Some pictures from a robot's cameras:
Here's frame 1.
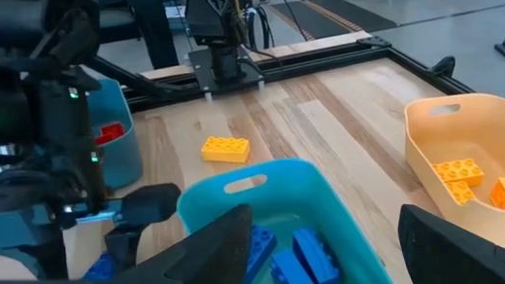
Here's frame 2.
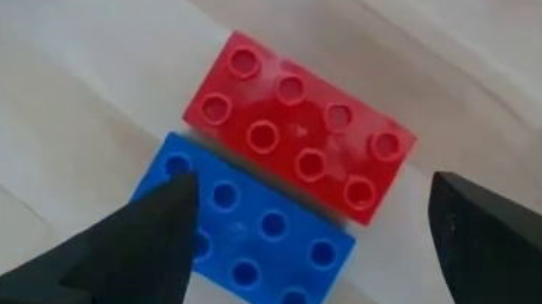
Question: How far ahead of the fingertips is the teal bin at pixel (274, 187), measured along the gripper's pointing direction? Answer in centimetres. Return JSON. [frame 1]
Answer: {"estimate_cm": 22.7}

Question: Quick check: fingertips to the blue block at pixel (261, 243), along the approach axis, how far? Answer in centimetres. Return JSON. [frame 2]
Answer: {"estimate_cm": 2.3}

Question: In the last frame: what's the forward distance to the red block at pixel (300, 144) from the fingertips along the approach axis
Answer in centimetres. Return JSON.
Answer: {"estimate_cm": 3.5}

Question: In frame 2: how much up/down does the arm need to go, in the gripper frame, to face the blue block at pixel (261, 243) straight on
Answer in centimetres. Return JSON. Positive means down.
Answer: {"down_cm": 3.0}

